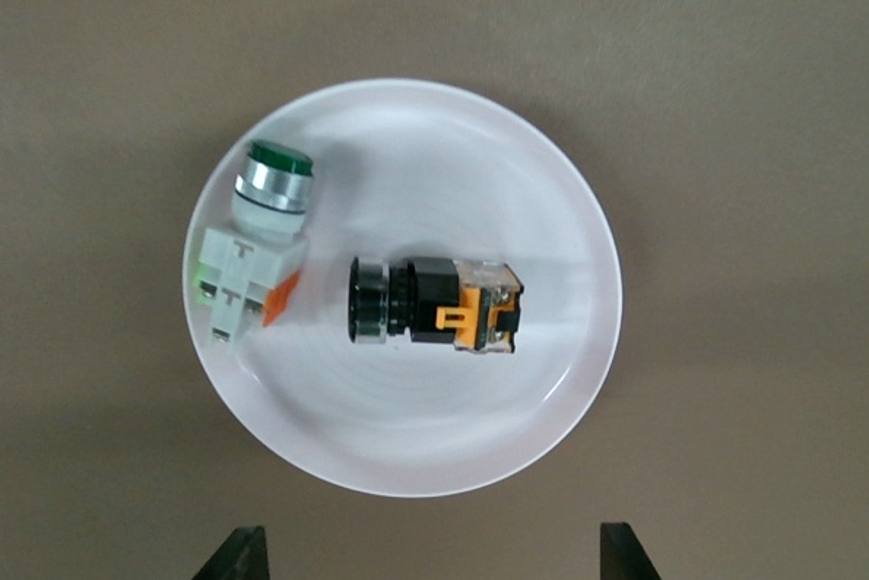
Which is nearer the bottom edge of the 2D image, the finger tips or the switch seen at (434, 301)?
the finger tips

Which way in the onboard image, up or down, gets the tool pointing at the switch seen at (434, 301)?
up

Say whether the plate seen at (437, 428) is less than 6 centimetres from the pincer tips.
no

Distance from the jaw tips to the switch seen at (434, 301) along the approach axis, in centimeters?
5.8

